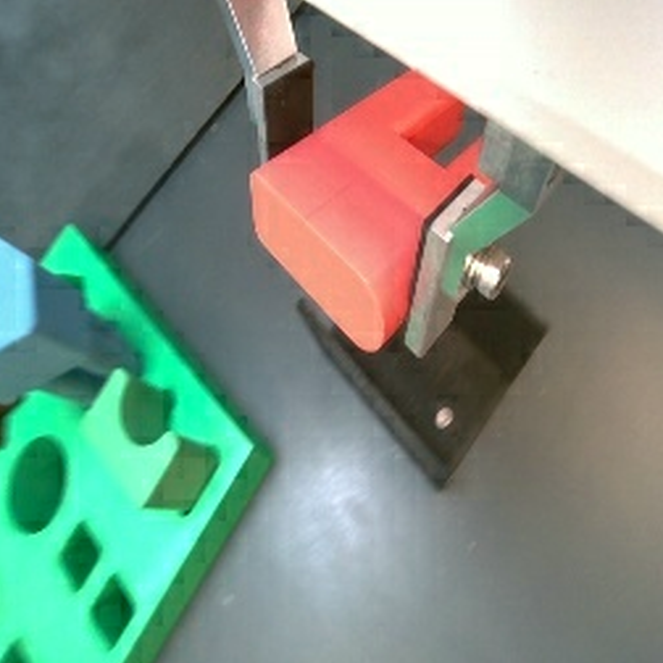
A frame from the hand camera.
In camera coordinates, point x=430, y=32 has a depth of 74 millimetres.
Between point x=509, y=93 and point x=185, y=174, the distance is 381 millimetres.
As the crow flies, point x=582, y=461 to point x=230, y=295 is 284 millimetres.
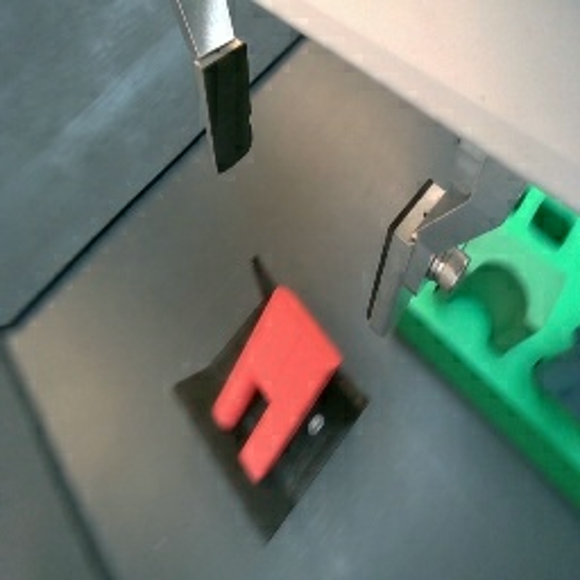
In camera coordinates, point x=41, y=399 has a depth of 341 millimetres.
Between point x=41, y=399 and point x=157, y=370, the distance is 116 millimetres.
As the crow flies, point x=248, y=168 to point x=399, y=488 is 283 millimetres.
